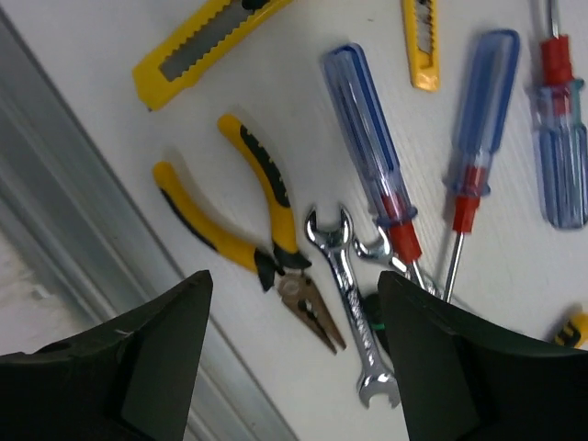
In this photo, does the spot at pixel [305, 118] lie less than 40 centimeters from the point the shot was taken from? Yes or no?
Yes
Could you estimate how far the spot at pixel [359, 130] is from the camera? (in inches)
7.1 inches
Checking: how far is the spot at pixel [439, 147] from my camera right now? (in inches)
7.8 inches
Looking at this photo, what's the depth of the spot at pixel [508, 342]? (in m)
0.075 meters
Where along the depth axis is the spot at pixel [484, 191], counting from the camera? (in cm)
19.2 centimeters
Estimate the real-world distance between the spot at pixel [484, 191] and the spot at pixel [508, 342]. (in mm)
137 millimeters
